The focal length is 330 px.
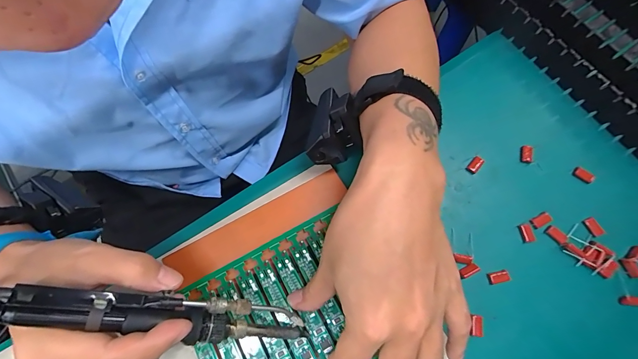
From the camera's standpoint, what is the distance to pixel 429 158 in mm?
205

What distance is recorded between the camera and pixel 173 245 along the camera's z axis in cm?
29.0

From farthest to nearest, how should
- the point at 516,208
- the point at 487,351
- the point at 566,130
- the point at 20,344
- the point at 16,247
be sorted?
the point at 566,130 → the point at 516,208 → the point at 487,351 → the point at 16,247 → the point at 20,344

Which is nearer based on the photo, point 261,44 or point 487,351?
point 487,351

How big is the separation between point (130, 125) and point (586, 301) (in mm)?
441

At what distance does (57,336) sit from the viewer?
0.181m

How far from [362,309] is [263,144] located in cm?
35.1

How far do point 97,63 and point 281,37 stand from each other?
161 millimetres

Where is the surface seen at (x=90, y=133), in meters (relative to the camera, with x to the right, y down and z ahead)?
(-0.226, -0.046, 0.312)

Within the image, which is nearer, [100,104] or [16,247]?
[16,247]

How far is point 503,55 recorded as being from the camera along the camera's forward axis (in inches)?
13.82

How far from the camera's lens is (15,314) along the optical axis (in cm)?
17.2

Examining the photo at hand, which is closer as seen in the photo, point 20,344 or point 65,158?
point 20,344

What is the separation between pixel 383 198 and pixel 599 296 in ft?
0.751

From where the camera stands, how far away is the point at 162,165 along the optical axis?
396mm

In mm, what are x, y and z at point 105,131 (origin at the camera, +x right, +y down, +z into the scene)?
(-216, -48, 319)

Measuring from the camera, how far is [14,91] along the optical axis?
0.228m

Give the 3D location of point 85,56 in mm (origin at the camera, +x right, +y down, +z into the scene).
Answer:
(-176, -93, 236)

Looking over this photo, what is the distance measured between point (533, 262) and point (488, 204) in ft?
0.194

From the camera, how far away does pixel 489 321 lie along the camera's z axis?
278 millimetres

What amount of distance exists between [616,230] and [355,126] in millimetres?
241

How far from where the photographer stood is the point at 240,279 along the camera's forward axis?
0.889 feet

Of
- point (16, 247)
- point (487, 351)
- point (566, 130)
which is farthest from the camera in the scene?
point (566, 130)
